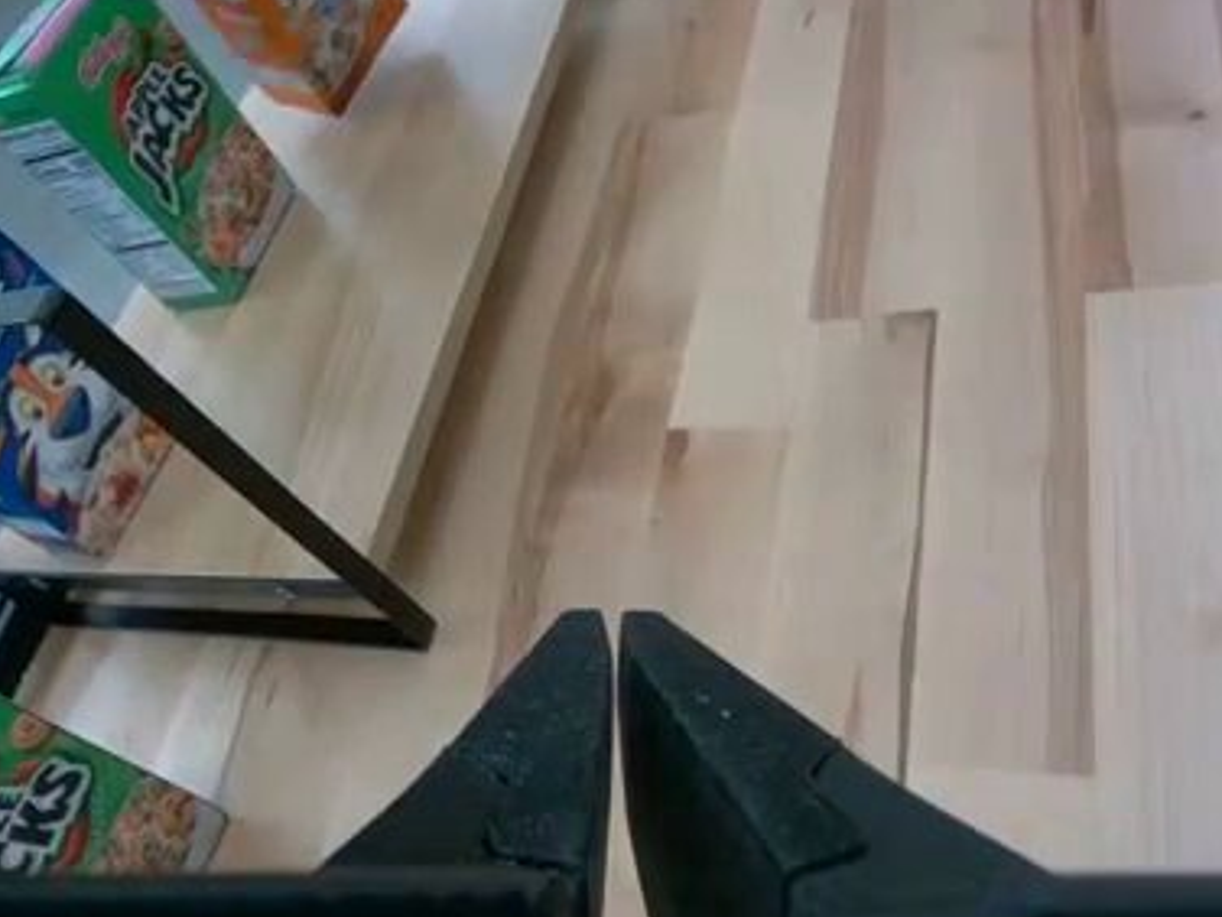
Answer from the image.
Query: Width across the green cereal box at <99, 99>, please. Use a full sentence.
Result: The green cereal box at <99, 99> is approximately 8.2 centimetres in width.
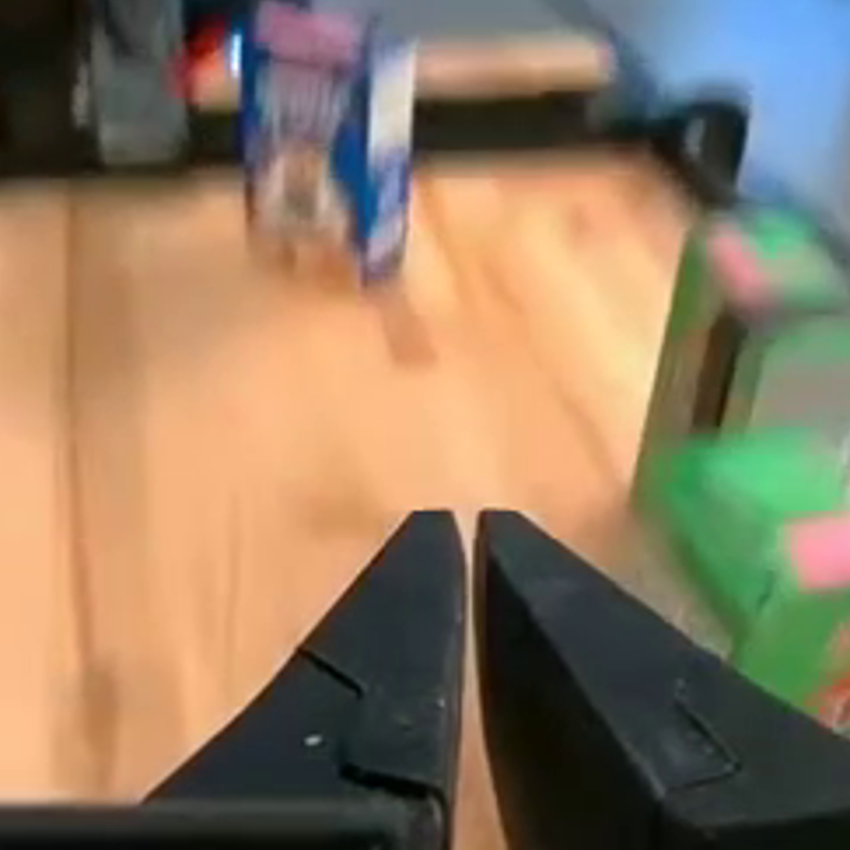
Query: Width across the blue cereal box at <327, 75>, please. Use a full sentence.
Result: The blue cereal box at <327, 75> is approximately 7.9 centimetres in width.
